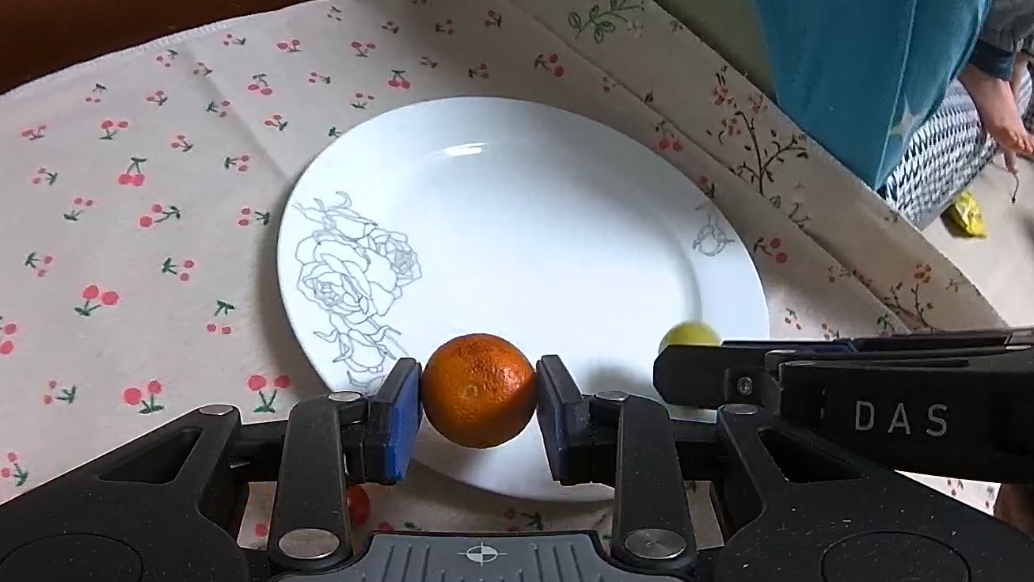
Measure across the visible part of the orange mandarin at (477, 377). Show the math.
Physical span ≈ 2.9 cm
Endpoints: (475, 333), (482, 449)
Apparent span = sqrt((482 - 475)^2 + (449 - 333)^2) = 116 px
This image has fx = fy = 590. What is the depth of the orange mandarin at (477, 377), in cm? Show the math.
Depth = focal length * physical span / apparent span = 590 * 2.9 / 116 = 14.8 cm
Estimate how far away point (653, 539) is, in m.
0.061
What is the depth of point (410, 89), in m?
0.313
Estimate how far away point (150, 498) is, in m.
0.063
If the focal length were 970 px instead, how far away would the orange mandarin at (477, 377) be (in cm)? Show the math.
Depth = focal length * physical span / apparent span = 970 * 2.9 / 116 = 24.2 cm
